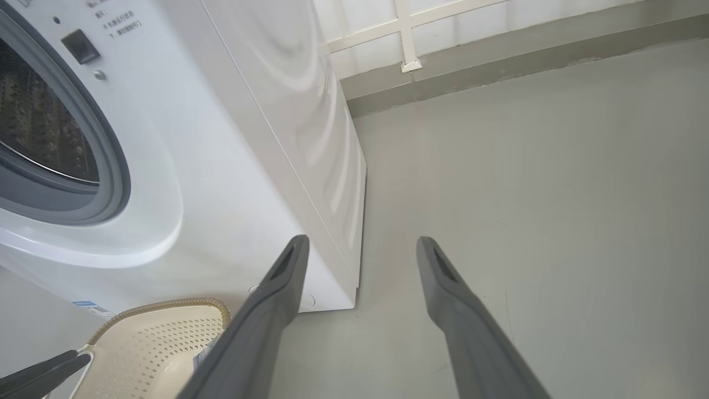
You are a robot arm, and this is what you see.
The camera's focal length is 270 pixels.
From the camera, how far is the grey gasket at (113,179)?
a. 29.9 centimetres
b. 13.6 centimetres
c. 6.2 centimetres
a.

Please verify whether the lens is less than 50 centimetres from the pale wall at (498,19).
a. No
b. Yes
a.

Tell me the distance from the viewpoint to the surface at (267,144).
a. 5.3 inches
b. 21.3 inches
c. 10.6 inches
c.

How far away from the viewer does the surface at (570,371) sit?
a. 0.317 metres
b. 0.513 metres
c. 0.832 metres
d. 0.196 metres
a.

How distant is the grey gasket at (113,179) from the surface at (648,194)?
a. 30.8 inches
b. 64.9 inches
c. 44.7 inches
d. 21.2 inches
a.

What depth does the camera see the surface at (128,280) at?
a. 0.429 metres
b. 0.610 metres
a.

